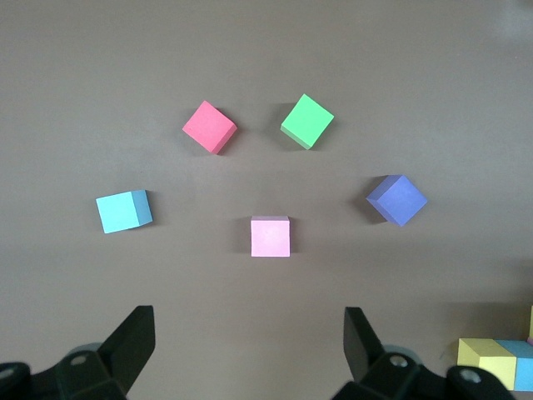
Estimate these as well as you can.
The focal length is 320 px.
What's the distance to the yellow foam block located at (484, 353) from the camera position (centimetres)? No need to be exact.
55 centimetres

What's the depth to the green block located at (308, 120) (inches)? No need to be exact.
20 inches

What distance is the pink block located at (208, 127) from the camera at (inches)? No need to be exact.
20 inches

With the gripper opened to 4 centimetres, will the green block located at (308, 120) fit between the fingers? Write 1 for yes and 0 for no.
0

